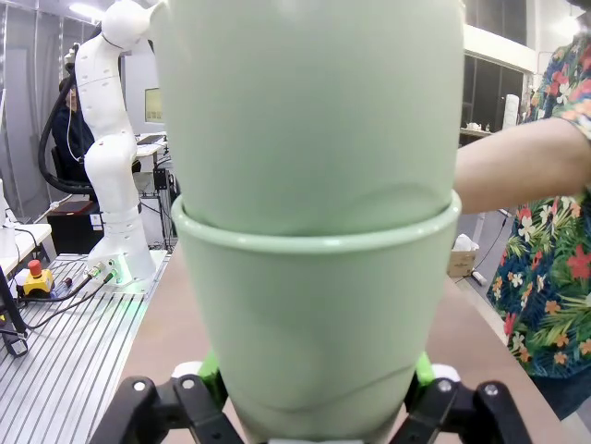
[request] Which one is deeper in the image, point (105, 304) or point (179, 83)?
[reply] point (105, 304)
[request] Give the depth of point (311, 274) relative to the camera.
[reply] 2.4 inches
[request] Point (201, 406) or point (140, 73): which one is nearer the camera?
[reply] point (201, 406)
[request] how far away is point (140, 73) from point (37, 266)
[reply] 191.2 inches
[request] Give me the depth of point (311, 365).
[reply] 2.8 inches
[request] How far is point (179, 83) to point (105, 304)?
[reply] 33.8 inches
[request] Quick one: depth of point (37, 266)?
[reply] 28.1 inches
